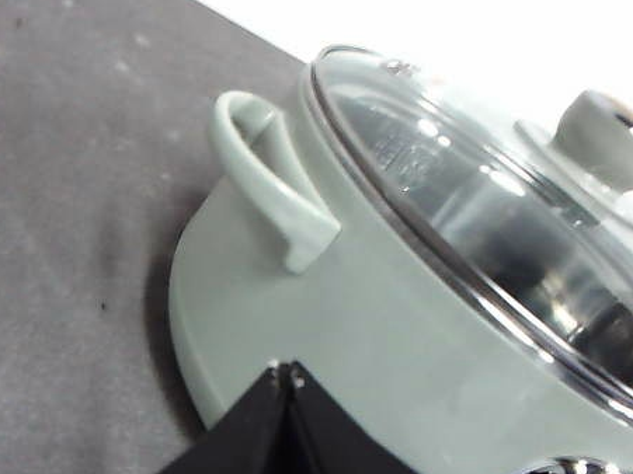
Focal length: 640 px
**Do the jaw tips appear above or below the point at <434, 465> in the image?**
In the image, the jaw tips are above the point at <434, 465>.

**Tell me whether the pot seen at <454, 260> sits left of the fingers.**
No

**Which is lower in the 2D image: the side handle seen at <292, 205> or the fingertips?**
In the 2D image, the fingertips appear lower than the side handle seen at <292, 205>.

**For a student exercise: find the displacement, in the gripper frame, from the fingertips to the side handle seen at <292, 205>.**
0.1 inches right, 0.7 inches up and 3.0 inches forward in the hand's frame.

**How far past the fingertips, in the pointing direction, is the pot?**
2.4 inches along the approach axis.

